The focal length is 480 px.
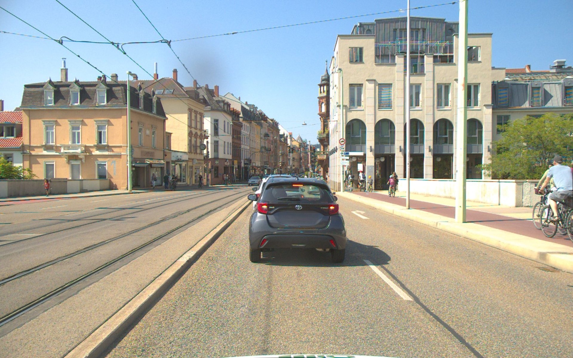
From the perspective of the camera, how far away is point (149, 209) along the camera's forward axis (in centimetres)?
2171

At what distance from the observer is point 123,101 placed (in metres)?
49.3

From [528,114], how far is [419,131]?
36.2 ft

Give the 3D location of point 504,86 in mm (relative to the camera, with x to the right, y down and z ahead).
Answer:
(21229, -8498, 48057)

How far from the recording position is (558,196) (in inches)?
411

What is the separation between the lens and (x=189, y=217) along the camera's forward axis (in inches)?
681

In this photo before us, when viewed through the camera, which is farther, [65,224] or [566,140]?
[566,140]

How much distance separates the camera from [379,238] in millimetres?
12216

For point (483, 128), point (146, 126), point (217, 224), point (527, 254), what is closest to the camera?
point (527, 254)

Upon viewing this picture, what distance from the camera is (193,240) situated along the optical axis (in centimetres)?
1080

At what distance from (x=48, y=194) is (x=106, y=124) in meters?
15.9

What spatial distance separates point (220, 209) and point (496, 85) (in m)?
37.1

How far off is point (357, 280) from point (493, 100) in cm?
4619

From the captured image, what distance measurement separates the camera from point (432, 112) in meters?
47.2

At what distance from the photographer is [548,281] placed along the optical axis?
733 cm

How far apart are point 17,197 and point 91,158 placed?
1610 centimetres

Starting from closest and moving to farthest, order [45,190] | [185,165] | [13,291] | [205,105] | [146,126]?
[13,291] < [45,190] < [146,126] < [185,165] < [205,105]

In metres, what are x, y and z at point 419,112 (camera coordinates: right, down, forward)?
(12.61, -5.90, 47.29)

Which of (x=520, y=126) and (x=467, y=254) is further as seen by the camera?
(x=520, y=126)

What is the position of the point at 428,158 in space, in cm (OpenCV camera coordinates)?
(1346, -161, 4725)

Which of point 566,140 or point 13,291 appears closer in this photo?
point 13,291

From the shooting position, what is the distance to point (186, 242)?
1031 centimetres

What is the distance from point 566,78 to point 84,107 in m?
50.6
